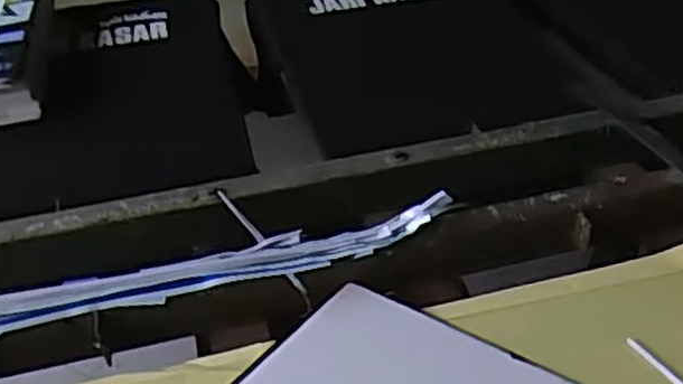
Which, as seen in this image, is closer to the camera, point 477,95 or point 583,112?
point 583,112

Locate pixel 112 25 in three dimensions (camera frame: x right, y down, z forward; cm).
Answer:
(-37.0, -26.9, 136.4)

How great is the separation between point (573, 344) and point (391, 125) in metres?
0.44

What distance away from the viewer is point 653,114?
37.47 inches

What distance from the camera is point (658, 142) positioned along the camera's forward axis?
0.88m

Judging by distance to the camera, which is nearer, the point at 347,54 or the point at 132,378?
the point at 132,378

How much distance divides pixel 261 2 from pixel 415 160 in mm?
643

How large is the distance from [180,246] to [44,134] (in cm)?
39.5

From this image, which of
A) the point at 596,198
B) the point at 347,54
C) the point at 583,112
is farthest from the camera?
the point at 347,54

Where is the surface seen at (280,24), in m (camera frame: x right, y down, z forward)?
(-0.098, -0.275, 1.367)

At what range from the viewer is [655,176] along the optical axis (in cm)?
84.5

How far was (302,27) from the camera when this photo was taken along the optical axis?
4.403ft

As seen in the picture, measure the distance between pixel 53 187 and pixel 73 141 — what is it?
0.235 feet

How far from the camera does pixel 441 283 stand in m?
0.79

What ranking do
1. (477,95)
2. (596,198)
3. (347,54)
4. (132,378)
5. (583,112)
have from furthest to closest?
(347,54) → (477,95) → (583,112) → (596,198) → (132,378)

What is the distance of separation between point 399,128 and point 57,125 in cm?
48.7

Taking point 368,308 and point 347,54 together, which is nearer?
point 368,308

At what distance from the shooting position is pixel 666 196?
83.9 centimetres

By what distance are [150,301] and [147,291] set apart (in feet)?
0.04

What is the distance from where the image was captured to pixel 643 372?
699 mm

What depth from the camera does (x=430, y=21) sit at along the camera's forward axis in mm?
1310

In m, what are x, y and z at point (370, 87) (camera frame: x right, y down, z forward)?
(0.042, -0.148, 1.173)

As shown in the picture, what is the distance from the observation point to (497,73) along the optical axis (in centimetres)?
112.7
